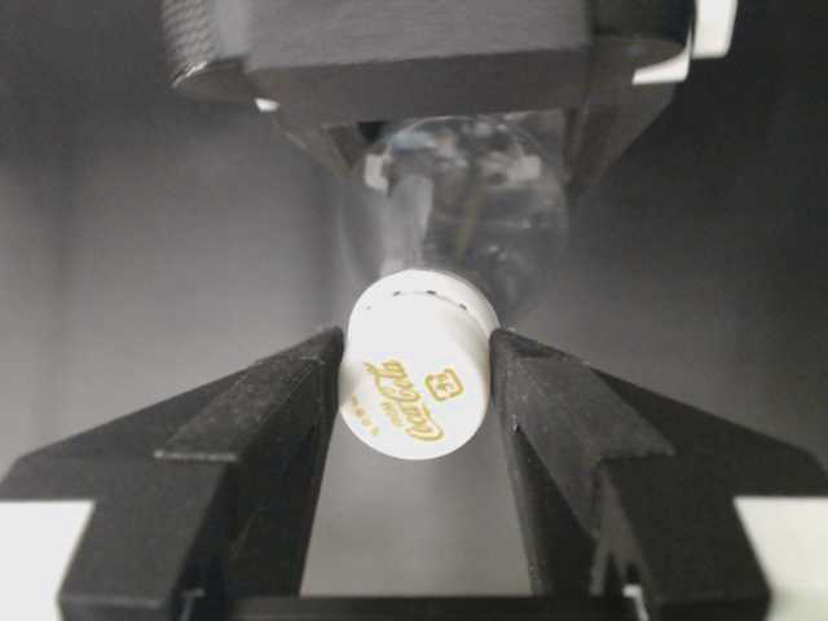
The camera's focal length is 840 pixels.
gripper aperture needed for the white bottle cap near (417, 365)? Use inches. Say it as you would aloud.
one inch

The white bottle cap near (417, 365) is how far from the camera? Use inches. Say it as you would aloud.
six inches

